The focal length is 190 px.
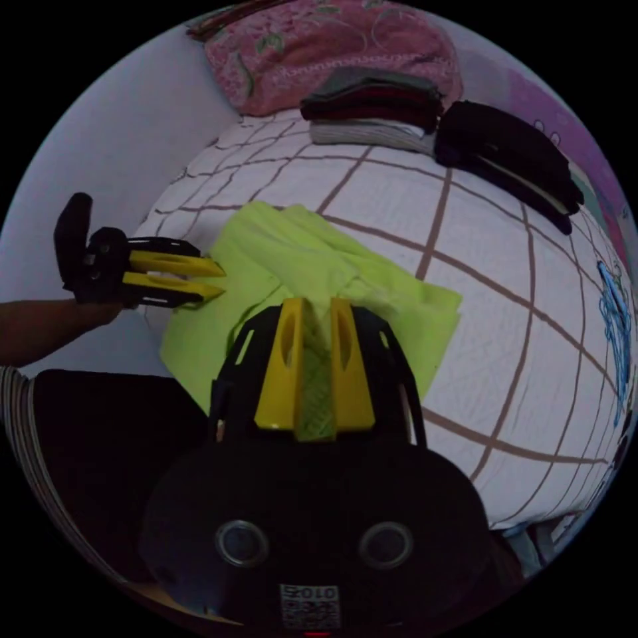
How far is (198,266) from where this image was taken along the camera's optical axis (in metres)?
0.176

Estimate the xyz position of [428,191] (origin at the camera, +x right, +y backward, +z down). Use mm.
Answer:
(159, -195, -189)

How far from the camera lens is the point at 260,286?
0.179 m

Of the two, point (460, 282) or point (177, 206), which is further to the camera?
point (177, 206)

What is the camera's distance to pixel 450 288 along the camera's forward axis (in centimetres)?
16.4

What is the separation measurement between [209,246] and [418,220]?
32.2cm

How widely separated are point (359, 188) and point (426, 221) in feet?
0.355

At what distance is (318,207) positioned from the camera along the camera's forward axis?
23.1 centimetres

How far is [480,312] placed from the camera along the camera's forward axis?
15.0 centimetres

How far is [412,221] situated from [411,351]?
16.1cm

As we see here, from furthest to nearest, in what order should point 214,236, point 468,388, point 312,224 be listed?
point 214,236 → point 312,224 → point 468,388

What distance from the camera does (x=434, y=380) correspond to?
152mm

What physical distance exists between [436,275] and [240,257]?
215mm

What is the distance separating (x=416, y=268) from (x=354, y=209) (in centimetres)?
11.5

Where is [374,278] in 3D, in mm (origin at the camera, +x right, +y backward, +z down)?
(55, -168, -45)

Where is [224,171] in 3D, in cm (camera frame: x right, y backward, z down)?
(-24.6, -35.9, -41.1)

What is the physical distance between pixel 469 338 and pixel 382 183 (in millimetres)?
238

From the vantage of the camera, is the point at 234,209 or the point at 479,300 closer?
the point at 479,300

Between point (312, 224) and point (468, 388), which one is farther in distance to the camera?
point (312, 224)

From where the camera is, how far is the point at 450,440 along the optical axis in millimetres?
132

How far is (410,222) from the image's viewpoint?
19.1 centimetres

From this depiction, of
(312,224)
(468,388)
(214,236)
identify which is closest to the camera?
(468,388)

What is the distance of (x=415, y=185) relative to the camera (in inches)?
7.97
